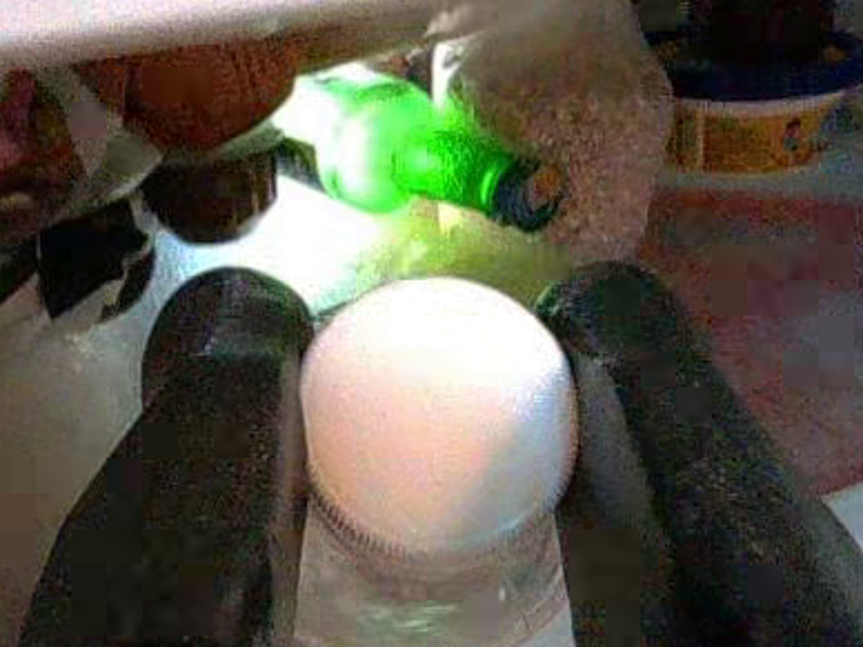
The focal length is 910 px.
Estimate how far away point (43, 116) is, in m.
0.363
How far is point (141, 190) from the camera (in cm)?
37.1
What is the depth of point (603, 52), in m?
0.389
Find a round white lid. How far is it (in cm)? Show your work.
Pixel: (437, 385)
Opposite edges: (425, 281), (455, 557)
Size in the image = √((455 - 425)² + (557 - 281)²) = 278 px
Real size ≈ 2.5 cm
Depth = focal length · real size / size in the image = 910 · 2.5 / 278 = 8.2 cm
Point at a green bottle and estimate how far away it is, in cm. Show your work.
Pixel: (379, 145)
Opposite edges: (393, 211), (441, 113)
Size in the image = √((441 - 393)² + (211 - 113)²) = 109 px
Real size ≈ 5.3 cm
Depth = focal length · real size / size in the image = 910 · 5.3 / 109 = 44.2 cm
